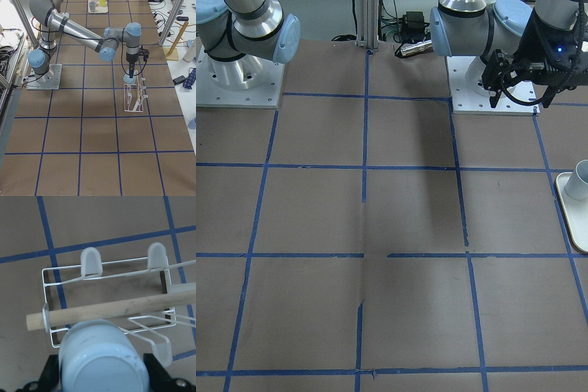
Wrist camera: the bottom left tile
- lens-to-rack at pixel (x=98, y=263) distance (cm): 18
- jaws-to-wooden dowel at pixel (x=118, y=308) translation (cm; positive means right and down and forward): +2, -4, +1
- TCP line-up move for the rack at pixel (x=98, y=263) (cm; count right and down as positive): +0, -8
